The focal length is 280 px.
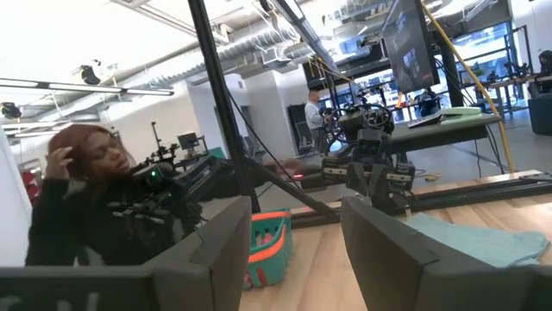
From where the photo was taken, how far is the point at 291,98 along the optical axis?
5.235m

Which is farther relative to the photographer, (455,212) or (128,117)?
(128,117)

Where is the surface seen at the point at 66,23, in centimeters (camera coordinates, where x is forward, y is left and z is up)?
(336.1, 251.4, 160.6)

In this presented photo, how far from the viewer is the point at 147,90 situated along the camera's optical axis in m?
4.888

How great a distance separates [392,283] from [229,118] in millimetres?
740

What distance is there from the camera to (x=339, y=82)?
189.86 inches

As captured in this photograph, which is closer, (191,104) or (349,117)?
(349,117)

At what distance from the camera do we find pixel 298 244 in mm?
682

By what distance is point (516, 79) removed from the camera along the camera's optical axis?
4066 mm

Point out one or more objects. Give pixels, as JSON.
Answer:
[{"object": "person", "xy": [82, 199]}]

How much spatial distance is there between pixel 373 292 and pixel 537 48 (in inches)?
217.62

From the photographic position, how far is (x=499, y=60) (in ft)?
14.222

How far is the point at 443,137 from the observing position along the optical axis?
92.9 centimetres

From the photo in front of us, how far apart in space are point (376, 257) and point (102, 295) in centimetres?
6.7

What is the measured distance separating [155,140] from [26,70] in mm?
1979

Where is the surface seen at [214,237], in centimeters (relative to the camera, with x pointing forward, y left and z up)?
(7.1, 1.5, -2.0)

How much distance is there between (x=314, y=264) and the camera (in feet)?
1.882

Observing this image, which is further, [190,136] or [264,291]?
[190,136]
